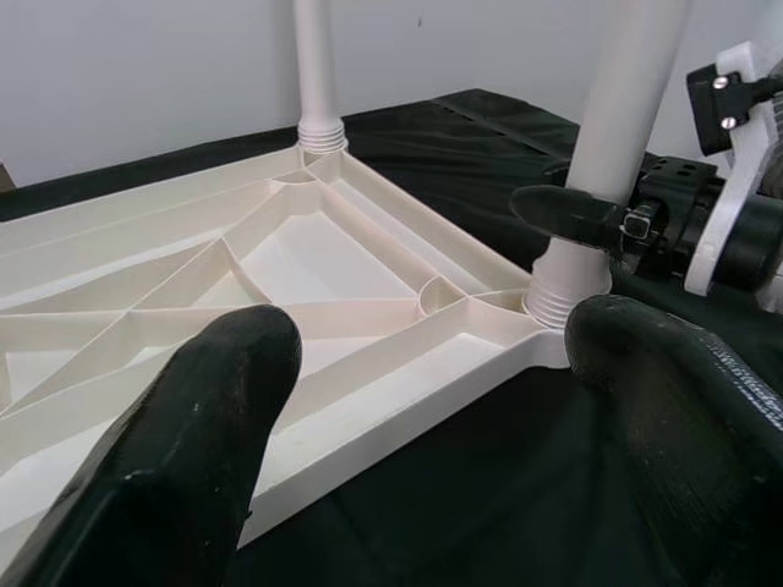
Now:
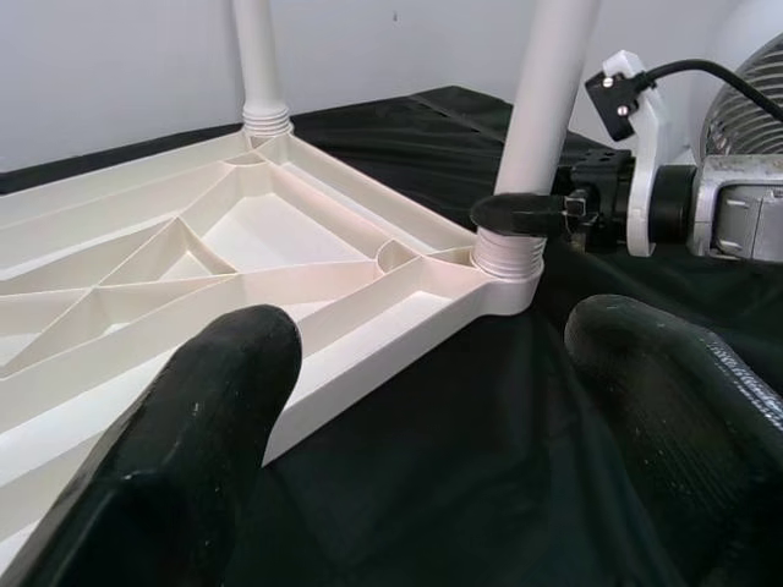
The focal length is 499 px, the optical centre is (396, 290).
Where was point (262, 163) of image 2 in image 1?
[312, 181]
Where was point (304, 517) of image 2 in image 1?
[331, 567]
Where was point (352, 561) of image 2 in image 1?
out of view
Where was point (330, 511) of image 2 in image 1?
[360, 562]
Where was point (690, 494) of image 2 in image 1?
on the gripper
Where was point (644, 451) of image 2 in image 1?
on the gripper
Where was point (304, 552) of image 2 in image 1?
out of view
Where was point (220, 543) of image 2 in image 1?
on the gripper
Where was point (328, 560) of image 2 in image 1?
out of view
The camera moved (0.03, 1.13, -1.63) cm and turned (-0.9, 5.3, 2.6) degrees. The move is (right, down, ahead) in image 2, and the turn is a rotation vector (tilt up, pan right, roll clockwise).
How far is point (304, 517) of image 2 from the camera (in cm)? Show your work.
In image 1: (331, 567)
Lens distortion: small
Without the rotation = (331, 567) rotated by (0.9, -5.3, -2.6) degrees = (297, 565)
Shift in y = 565 − 517 = 48 px
Pixels from centre = 565 − 290 = 275 px
Depth = (focal length × move down − pixels from centre × move ahead) / shift = (499 × 1.13 − 275 × (-1.63)) / 48 = (563.87 − (-448.25)) / 48 = 1012.12 / 48 = 21.1 cm
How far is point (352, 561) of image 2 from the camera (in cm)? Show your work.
In image 1: out of view, so can't triangulate
Depth ≈ 19.5 cm
